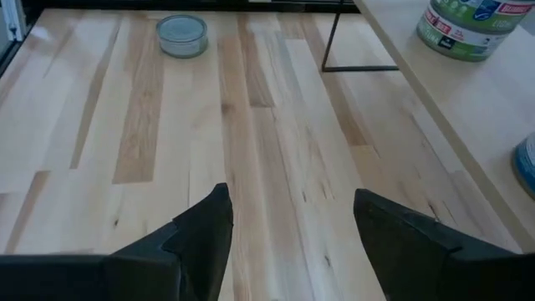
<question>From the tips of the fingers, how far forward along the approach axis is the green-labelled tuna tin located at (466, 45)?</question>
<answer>0.192 meters from the fingertips.</answer>
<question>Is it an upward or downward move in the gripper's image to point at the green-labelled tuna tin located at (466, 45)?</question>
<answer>Needs to go up.</answer>
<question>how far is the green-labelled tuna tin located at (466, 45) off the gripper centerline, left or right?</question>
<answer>My estimate is 0.183 meters right.</answer>
